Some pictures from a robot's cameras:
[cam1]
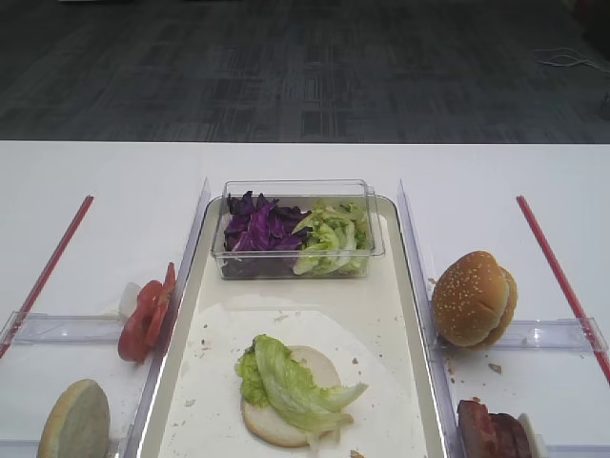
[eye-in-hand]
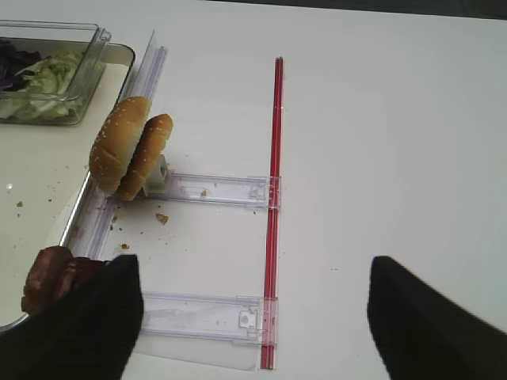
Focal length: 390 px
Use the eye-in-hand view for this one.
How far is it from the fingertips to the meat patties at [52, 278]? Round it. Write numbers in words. Twenty-one centimetres
